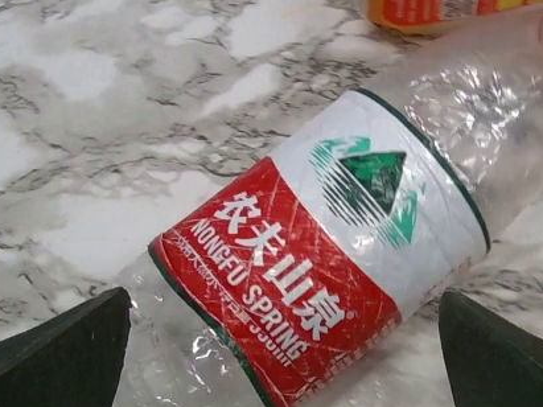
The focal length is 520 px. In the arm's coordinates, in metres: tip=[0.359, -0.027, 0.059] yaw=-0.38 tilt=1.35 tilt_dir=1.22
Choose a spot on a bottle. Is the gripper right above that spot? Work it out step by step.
Bottle: pixel (278, 284)
Going straight down, the gripper lands at: (283, 304)
Offset right in the picture ≈ 0.001 m
Offset up in the picture ≈ 0.001 m
Picture right, in the arm's axes = (cos(yaw), sin(yaw)) = (cos(-0.38), sin(-0.38)) = (0.929, -0.371)
Picture up, in the arm's axes = (-sin(yaw), cos(yaw)) = (0.371, 0.929)
Move = offset right × picture right + offset up × picture up = 0.001 × (0.929, -0.371) + 0.001 × (0.371, 0.929) = (0.001, 0.001) m
New position = tip + move = (0.359, -0.027) + (0.001, 0.001) = (0.360, -0.026) m
Distance to move = √(0.001² + 0.001²) = 0.001 m
Lined up (within 0.02 m)? 0.001 < 0.02, so yes
